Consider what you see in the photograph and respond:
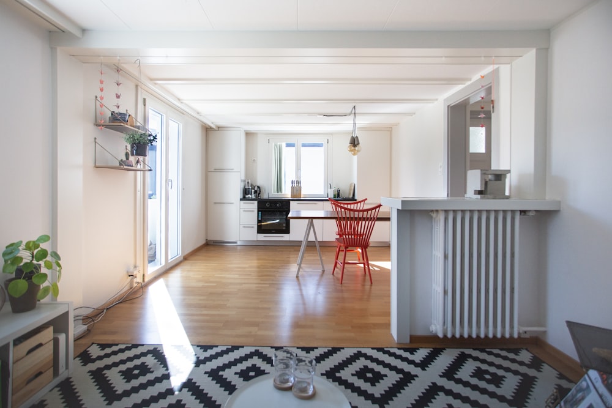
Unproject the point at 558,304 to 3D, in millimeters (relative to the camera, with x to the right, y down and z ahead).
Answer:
(1782, 708, 2172)

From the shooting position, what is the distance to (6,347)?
1.50 m

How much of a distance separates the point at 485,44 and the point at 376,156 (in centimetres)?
379

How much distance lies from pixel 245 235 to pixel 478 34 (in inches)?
196

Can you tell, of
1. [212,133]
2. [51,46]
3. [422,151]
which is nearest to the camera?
[51,46]

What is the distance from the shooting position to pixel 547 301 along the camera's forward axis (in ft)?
7.45

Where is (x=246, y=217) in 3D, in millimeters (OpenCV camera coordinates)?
(-1189, 268, 6133)

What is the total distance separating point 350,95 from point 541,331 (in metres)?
3.07

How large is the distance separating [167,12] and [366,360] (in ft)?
8.89

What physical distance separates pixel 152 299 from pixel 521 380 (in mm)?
3163

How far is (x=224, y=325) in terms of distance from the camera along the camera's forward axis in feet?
8.43

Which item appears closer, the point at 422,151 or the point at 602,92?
the point at 602,92

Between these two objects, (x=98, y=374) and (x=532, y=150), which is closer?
(x=98, y=374)

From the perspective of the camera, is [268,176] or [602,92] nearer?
[602,92]

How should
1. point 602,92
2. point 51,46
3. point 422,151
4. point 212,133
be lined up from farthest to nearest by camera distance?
point 212,133 > point 422,151 > point 51,46 > point 602,92

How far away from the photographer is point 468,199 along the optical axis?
227 cm

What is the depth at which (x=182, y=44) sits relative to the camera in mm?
2324

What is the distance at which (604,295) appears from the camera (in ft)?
6.03

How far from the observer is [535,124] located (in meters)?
2.26

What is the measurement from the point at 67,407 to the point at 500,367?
254 centimetres

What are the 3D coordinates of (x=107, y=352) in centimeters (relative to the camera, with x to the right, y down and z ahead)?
(-139, 104, 215)

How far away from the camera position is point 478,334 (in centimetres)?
224

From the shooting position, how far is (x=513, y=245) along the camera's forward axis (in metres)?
2.19
